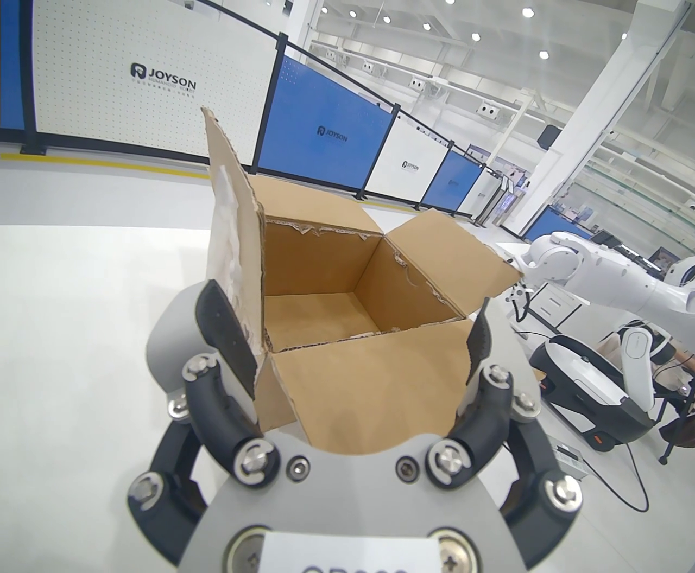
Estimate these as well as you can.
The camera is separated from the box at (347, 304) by 1.8ft.
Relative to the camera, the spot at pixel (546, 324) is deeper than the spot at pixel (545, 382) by 3.5ft.
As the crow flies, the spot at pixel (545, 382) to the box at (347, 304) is 5.7ft.
